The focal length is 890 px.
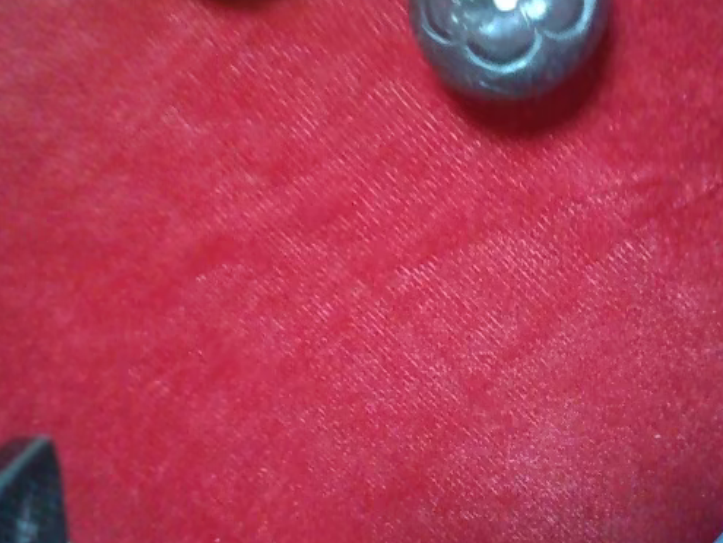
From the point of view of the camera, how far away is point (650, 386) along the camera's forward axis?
0.315m

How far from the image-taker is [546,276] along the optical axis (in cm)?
31.0

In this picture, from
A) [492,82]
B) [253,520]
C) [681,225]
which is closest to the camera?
[492,82]

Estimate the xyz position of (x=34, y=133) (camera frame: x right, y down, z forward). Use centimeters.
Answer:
(-11.7, -4.9, 32.3)

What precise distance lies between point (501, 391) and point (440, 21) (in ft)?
0.458

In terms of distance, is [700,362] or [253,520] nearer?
[700,362]

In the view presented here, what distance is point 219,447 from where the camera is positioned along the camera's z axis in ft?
1.129

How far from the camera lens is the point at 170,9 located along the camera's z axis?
0.305 meters

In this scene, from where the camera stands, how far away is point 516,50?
24.4cm

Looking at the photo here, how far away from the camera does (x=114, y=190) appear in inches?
12.75

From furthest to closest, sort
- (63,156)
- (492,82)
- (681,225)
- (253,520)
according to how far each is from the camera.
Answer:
1. (253,520)
2. (63,156)
3. (681,225)
4. (492,82)

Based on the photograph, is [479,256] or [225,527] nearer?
[479,256]

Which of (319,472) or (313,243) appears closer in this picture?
(313,243)

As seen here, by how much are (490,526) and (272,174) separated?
0.155 m

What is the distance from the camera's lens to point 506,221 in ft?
1.008

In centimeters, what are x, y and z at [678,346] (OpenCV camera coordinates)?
(11.0, 2.6, 31.0)

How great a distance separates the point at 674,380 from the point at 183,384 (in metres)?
0.179

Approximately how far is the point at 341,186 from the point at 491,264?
6.0 centimetres

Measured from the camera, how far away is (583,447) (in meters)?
0.324

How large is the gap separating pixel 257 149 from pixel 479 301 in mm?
95

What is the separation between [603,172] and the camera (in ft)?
0.978

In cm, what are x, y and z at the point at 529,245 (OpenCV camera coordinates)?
(5.8, -0.9, 30.8)

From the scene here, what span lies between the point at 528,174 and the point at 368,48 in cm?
6.8
